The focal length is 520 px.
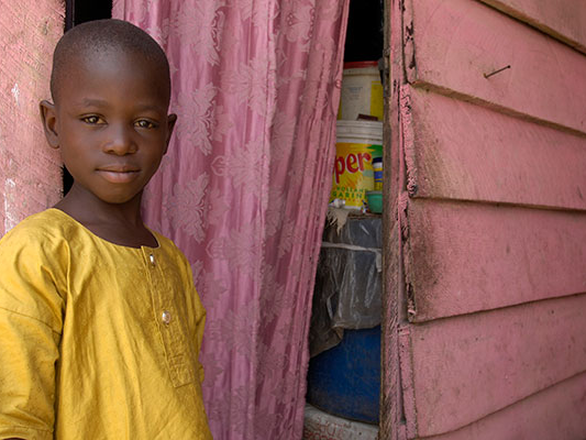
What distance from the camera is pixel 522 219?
1.96 m

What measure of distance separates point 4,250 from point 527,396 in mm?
1833

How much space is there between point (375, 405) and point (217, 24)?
1.51 metres

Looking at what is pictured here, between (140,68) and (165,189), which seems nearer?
(140,68)

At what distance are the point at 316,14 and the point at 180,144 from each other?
0.73m

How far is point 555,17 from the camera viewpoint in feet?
6.91

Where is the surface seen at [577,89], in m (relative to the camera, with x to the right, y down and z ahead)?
(1.19, -0.55, 2.27)

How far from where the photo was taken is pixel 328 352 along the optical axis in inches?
86.3

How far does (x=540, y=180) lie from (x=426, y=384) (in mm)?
969

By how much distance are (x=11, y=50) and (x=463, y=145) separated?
1.28 metres

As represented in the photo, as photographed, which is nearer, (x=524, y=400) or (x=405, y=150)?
(x=405, y=150)

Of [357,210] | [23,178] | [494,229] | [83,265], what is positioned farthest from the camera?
[357,210]

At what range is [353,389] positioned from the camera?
212 centimetres

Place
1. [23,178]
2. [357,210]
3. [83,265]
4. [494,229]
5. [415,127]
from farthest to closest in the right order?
[357,210]
[494,229]
[415,127]
[23,178]
[83,265]

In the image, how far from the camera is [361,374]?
212 centimetres

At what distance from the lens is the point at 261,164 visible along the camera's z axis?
5.29 feet

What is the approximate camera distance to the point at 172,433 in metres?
0.94

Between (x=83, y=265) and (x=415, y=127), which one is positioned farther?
(x=415, y=127)

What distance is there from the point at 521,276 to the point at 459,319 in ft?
1.36

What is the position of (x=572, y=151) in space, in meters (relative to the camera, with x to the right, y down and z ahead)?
(1.15, -0.29, 2.24)

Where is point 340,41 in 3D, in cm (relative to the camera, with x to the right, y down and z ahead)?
(17, -65, 193)

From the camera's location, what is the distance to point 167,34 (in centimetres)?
148

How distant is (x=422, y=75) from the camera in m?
1.49
